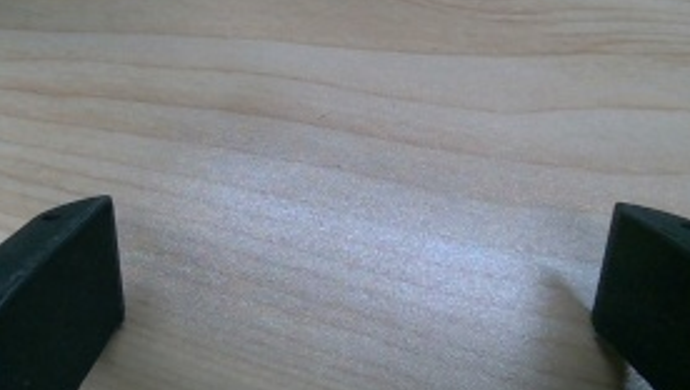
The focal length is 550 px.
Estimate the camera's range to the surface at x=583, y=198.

Close to 9.1 cm.

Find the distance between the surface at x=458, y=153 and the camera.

About 9.3 cm from the camera.

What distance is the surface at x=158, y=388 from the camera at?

About 7.2 cm from the camera.

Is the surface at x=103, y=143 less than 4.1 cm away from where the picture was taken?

No.

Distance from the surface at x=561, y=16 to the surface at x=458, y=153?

~4.1 cm

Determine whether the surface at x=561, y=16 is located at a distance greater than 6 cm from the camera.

Yes.

